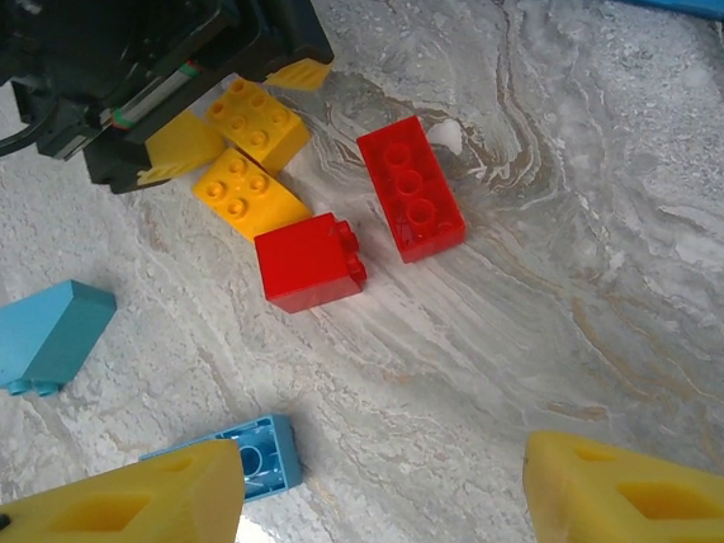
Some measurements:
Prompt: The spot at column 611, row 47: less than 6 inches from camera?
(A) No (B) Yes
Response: A

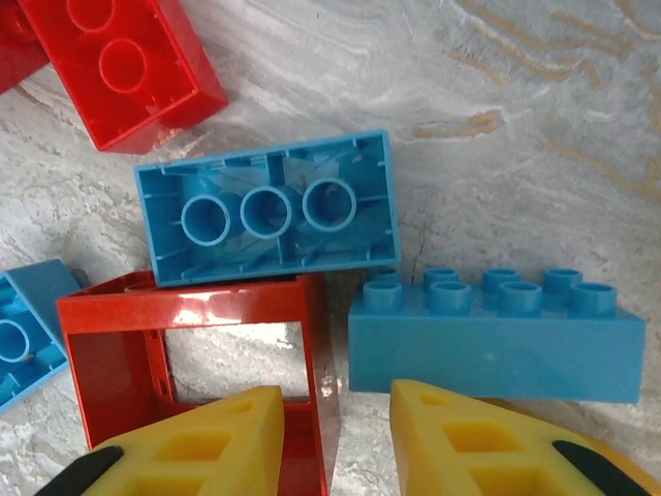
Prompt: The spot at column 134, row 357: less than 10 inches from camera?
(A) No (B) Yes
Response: B

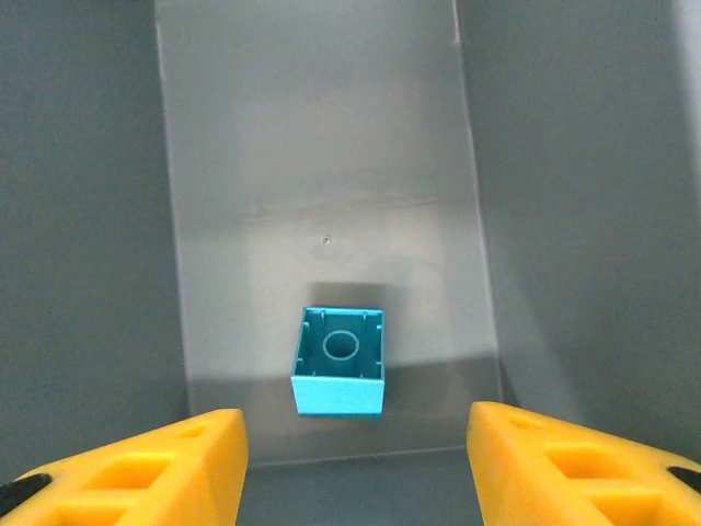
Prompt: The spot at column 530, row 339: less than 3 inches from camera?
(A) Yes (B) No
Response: B

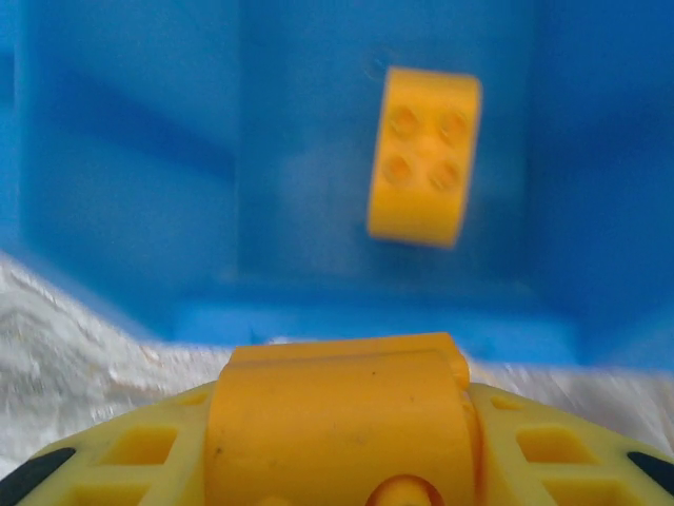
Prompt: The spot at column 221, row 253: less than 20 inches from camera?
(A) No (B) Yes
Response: B

